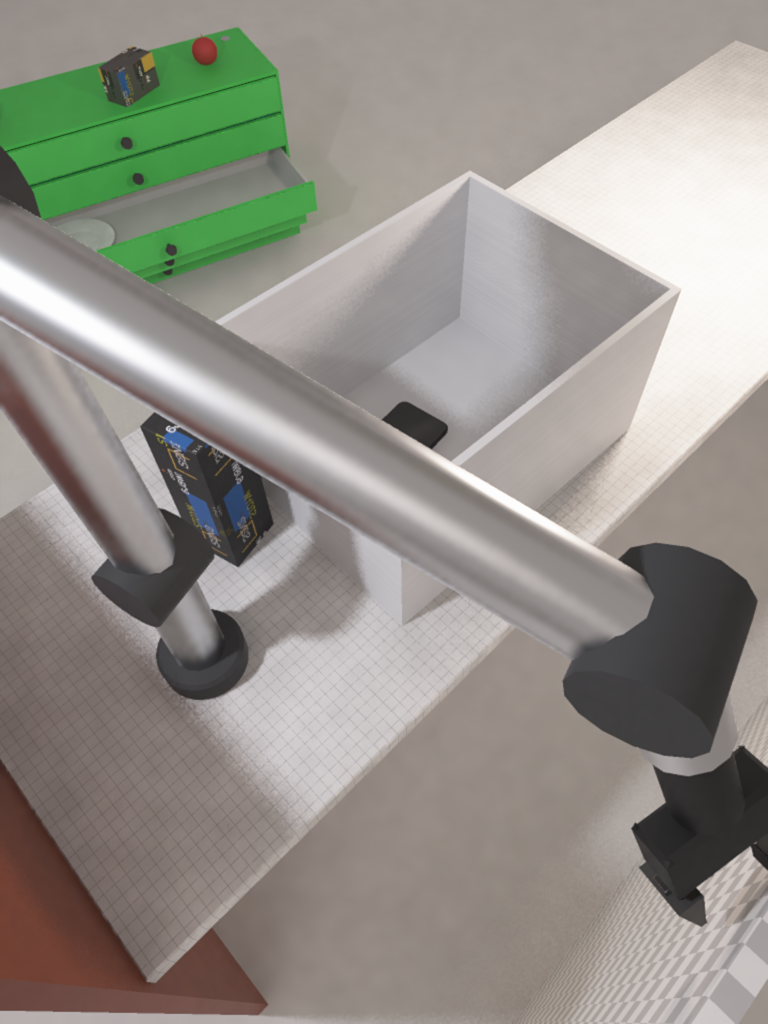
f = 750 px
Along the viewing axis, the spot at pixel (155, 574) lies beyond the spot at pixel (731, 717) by 0.226 meters.
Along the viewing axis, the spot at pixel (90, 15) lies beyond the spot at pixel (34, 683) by 2.283 meters.
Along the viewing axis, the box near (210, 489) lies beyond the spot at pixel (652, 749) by 0.375 meters.
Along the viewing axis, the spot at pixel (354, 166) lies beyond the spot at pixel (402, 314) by 1.446 meters.
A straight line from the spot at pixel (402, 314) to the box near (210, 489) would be 0.386 meters long.
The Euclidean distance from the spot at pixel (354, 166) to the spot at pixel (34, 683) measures 2.098 meters.
